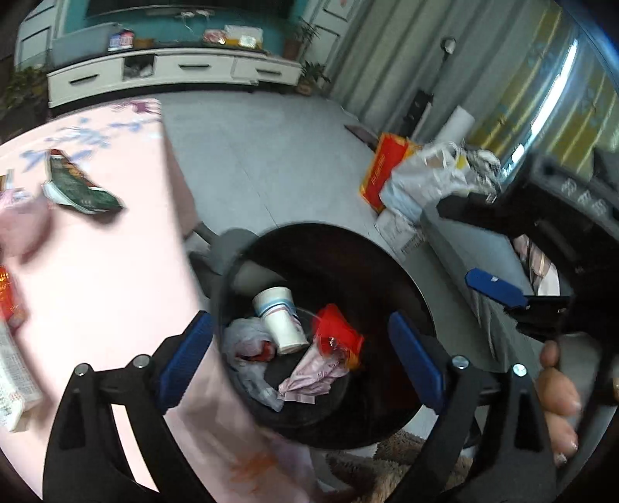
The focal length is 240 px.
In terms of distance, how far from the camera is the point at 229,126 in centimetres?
116.2

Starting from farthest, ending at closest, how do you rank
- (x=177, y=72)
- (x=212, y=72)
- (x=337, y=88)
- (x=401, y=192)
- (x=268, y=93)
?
(x=337, y=88) > (x=268, y=93) > (x=212, y=72) > (x=177, y=72) > (x=401, y=192)

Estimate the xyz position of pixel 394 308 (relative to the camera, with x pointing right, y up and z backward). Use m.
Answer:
(0.116, -0.072, -0.270)

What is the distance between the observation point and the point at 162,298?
0.158m

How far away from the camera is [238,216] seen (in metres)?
0.797

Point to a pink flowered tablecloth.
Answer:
(108,252)

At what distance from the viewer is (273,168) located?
3.411 ft

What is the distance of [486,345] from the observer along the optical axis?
450 millimetres

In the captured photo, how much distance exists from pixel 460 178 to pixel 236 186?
899 millimetres

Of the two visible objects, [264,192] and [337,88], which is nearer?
[264,192]

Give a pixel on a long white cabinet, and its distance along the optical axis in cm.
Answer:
(170, 74), 112.4 cm

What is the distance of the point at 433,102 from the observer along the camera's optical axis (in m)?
1.217

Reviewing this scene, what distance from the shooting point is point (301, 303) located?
35.0cm

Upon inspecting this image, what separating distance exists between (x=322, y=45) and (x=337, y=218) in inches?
78.95

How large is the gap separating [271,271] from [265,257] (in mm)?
41

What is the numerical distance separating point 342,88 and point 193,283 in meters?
2.568

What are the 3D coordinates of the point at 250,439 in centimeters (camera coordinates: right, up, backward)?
(-3.3, -12.8, -12.0)

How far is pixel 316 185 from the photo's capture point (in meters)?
1.066

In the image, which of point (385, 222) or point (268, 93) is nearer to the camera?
point (385, 222)
